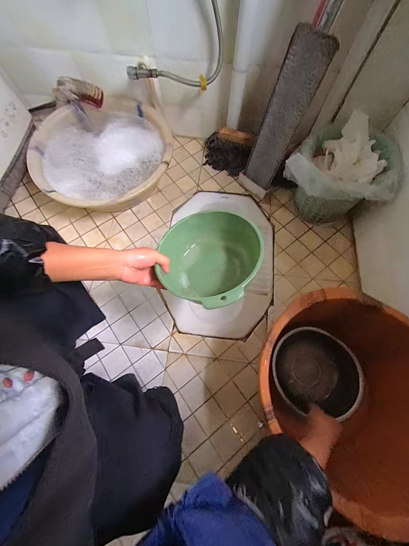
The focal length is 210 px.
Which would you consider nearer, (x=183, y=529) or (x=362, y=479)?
(x=183, y=529)

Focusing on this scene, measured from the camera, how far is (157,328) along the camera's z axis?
664 millimetres

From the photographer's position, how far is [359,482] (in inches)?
16.14

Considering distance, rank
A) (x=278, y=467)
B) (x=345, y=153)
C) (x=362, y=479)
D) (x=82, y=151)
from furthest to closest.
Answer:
(x=82, y=151), (x=345, y=153), (x=362, y=479), (x=278, y=467)

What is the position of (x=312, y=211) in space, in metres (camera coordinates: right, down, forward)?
(0.377, -0.214, 0.729)

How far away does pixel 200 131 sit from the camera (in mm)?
960

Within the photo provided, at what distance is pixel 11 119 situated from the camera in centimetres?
72.9

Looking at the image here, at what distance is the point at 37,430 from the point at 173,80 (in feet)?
2.963

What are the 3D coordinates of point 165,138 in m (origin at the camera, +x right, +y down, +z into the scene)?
(-0.143, -0.496, 0.769)

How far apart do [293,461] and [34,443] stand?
0.299m

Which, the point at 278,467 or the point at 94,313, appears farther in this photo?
the point at 94,313

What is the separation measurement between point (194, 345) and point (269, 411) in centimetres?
30.5

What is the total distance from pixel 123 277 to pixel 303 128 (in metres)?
0.915

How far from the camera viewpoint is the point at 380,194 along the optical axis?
1.909 feet

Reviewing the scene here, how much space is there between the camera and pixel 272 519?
0.229 meters

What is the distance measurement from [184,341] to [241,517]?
0.448 meters

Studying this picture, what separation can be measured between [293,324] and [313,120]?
2.564 ft

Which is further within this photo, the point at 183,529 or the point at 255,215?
the point at 255,215

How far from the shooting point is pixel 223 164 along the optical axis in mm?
861

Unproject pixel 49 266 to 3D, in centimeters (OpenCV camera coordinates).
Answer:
(-23.1, -1.0, 31.2)

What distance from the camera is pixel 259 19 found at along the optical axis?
59.3cm

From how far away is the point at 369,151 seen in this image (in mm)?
623

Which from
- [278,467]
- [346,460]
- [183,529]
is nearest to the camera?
[183,529]
